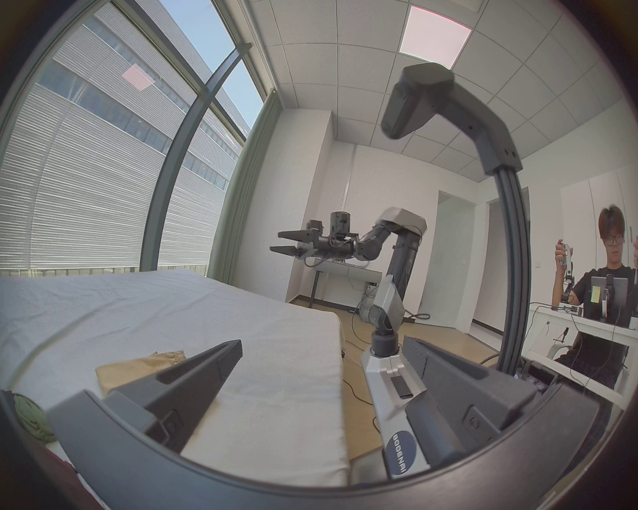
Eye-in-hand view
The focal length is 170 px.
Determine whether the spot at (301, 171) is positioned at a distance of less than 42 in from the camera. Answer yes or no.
No.

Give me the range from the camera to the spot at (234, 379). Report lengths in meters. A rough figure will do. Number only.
0.40

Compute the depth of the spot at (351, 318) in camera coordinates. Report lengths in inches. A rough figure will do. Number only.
100

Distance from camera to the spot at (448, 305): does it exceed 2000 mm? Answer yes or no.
Yes.

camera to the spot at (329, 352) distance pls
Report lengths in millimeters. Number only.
701

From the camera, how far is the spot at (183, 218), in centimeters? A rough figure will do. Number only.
135

